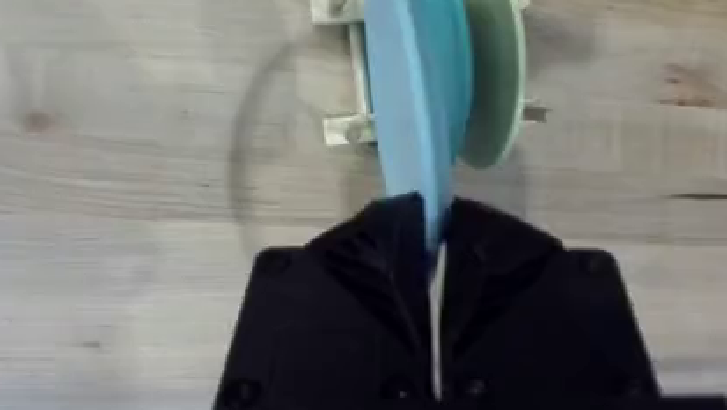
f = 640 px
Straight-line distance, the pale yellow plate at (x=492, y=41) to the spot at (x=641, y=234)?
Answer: roughly 19.6 centimetres
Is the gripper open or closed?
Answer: The gripper is closed on a light blue object.
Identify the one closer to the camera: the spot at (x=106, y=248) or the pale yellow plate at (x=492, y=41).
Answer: The pale yellow plate at (x=492, y=41) is the nearer one.
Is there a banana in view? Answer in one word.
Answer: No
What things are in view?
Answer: Black gripper, blue plate, pale green plate, cream rack, wooden surface
